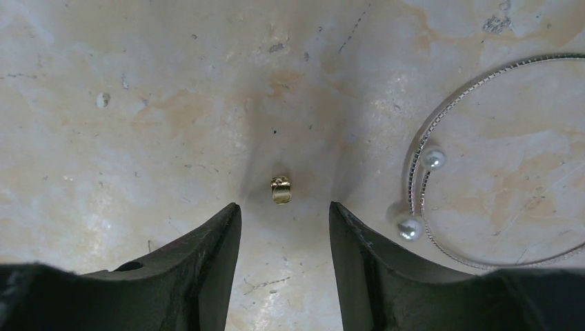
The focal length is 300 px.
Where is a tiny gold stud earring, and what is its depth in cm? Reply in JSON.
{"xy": [279, 182], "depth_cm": 14.8}
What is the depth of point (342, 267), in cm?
11.0
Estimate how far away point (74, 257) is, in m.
0.181
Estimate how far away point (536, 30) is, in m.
0.115
